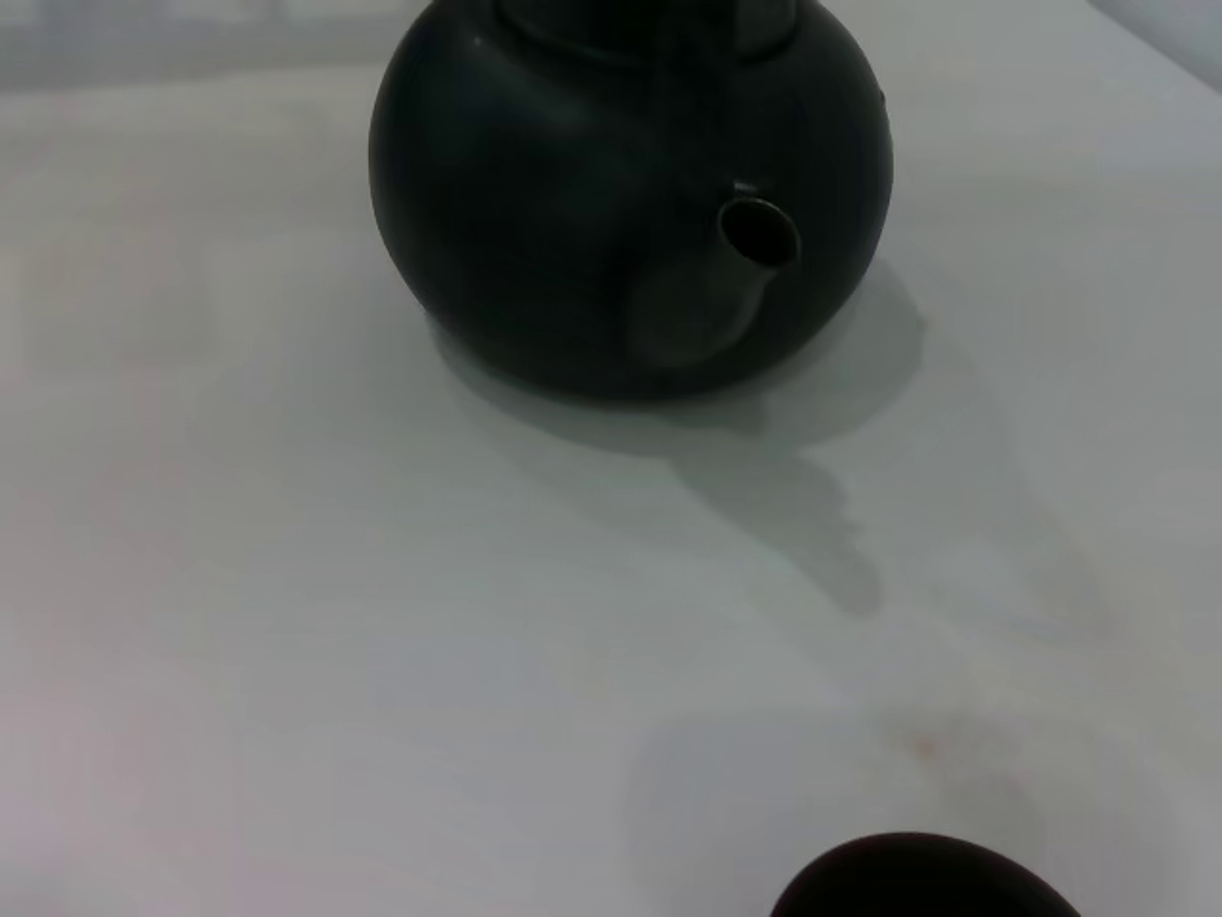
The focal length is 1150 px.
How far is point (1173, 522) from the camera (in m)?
0.278
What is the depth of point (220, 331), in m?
0.312
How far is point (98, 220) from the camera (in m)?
0.349
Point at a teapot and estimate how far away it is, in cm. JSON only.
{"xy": [629, 174], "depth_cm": 23.8}
